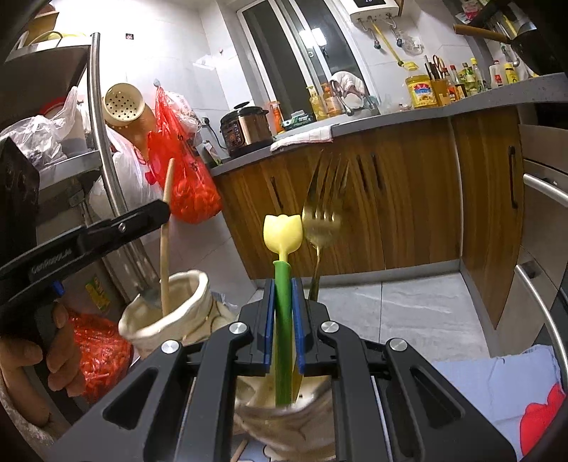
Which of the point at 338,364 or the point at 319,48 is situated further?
the point at 319,48

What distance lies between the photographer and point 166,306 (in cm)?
16.1

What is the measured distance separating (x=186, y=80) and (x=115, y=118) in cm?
63.6

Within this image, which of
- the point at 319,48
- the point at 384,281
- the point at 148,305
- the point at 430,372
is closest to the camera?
the point at 430,372

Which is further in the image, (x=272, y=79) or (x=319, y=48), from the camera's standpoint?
(x=272, y=79)

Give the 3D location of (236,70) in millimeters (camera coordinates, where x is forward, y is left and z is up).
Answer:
(1206, 318, 1141)

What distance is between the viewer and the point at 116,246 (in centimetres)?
10.8

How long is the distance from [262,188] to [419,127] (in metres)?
0.768

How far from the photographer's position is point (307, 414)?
79 millimetres

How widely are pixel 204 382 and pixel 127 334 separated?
3.83 inches

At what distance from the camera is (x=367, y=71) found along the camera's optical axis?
1.067m

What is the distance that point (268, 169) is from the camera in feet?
3.240

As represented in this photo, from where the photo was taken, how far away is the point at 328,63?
1.227 meters

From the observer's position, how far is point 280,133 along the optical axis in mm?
1443

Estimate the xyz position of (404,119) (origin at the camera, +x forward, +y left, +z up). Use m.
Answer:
(0.663, -0.476, 0.436)

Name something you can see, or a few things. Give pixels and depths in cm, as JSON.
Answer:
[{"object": "hanging colander", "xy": [123, 105], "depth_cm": 63.5}, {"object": "gold fork", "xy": [321, 227], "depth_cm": 15.2}, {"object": "yellow tulip-topped utensil", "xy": [283, 235], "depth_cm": 14.0}, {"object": "metal rack pole", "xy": [103, 156], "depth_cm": 33.0}]

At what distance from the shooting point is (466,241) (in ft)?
2.310

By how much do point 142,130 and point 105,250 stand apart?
93.4cm
